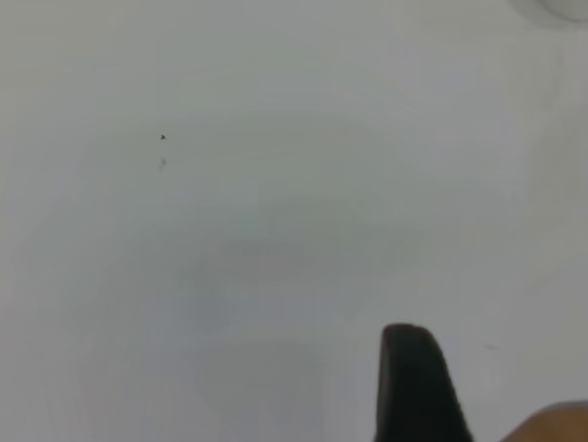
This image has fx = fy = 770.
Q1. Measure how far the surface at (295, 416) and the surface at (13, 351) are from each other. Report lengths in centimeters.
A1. 18.1 centimeters

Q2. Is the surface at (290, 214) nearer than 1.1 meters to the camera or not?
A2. Yes

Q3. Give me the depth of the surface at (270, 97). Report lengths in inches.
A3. 22.1 inches

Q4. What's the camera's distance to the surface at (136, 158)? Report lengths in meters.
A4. 0.542 meters

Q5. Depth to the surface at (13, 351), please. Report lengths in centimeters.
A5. 48.3 centimeters

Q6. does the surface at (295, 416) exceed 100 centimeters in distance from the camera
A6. No

